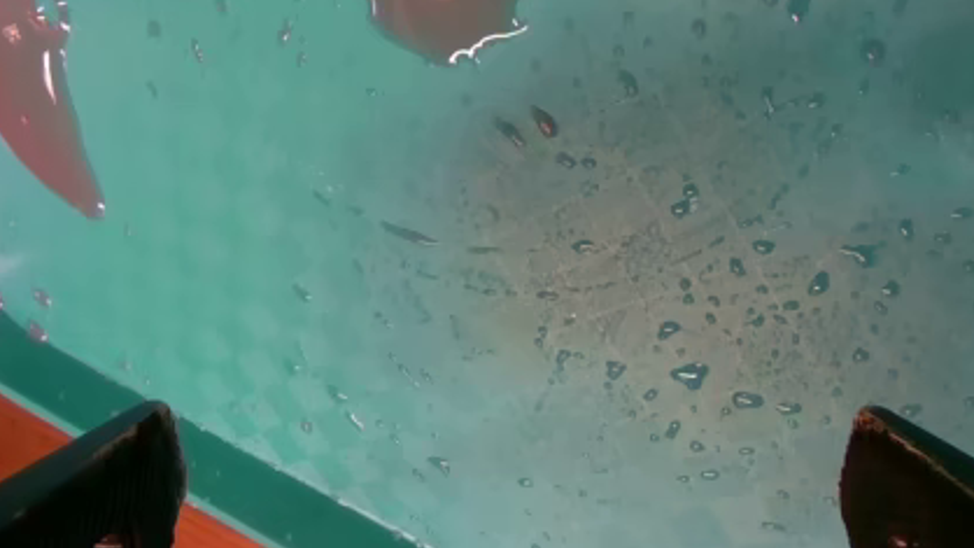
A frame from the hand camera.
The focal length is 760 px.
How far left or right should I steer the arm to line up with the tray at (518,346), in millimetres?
Right by 2 millimeters.
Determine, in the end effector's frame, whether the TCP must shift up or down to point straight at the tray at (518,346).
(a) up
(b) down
b
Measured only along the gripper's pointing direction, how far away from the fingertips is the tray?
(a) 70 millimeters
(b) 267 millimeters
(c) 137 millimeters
a
